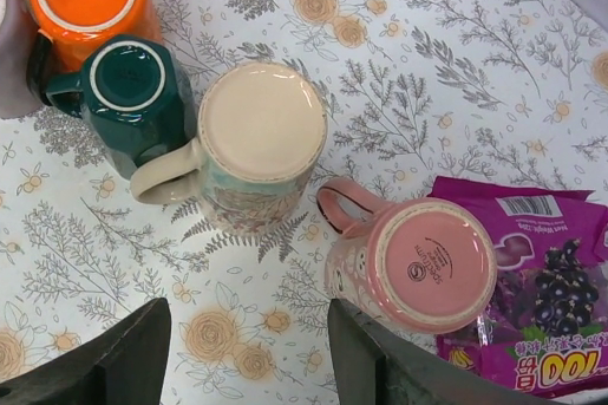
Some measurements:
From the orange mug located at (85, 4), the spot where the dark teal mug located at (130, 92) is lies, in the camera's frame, 4.1 cm to the right, 7.5 cm down and 3.5 cm back.
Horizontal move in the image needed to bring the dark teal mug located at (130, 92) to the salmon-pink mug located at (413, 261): right.
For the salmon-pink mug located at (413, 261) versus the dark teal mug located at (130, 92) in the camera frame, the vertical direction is down.
